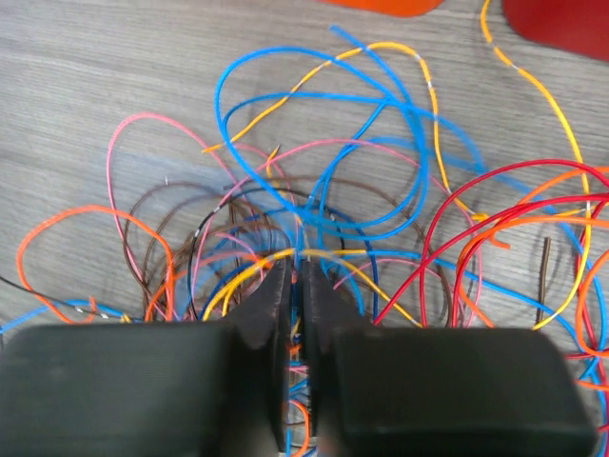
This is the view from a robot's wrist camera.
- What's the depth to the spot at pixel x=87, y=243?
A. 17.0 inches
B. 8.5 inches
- B
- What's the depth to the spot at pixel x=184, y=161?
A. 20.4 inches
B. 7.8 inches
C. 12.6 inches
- B
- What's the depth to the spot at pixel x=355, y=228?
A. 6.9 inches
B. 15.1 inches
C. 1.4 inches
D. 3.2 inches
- A
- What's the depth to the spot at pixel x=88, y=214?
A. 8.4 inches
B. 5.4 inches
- A
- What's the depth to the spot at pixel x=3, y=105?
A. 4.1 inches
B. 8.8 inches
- B
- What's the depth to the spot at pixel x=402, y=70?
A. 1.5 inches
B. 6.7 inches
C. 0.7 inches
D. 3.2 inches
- B
